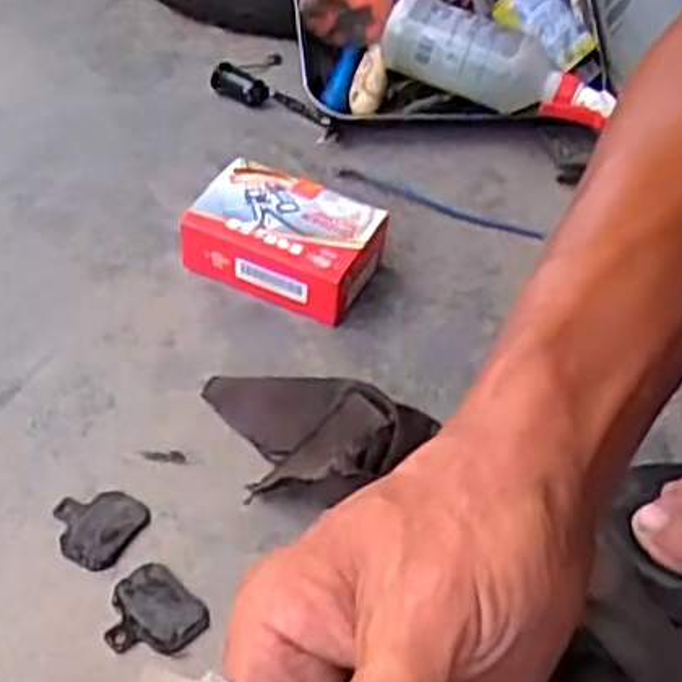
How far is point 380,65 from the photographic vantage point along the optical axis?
875 millimetres

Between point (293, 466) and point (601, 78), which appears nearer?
point (293, 466)

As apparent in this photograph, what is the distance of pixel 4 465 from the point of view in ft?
1.926

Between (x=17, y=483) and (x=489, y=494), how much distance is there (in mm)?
390

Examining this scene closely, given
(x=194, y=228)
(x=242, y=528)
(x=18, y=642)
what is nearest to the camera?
(x=18, y=642)

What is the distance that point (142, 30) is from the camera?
3.236 feet

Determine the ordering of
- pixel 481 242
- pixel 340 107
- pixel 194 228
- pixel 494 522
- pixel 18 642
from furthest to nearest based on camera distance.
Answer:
pixel 340 107, pixel 481 242, pixel 194 228, pixel 18 642, pixel 494 522

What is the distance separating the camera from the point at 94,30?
0.966 meters

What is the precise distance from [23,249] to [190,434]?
220mm

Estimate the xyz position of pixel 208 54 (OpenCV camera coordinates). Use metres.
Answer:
(-0.128, -0.277, 0.944)

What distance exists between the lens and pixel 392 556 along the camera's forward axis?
252 millimetres

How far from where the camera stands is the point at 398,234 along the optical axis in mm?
784

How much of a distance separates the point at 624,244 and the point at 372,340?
0.379 m

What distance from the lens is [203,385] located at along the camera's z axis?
65.1 cm

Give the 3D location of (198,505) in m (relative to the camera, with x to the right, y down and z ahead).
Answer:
(-0.082, 0.095, 0.583)

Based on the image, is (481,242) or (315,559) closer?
(315,559)

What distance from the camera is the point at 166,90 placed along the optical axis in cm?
90.1

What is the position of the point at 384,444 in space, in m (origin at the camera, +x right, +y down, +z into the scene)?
(0.025, 0.059, 0.586)

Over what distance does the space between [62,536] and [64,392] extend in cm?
11.0

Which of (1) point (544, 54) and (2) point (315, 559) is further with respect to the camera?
(1) point (544, 54)

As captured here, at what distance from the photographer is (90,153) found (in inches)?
31.93

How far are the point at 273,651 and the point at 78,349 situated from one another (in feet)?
1.435

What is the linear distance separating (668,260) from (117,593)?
34.4 centimetres
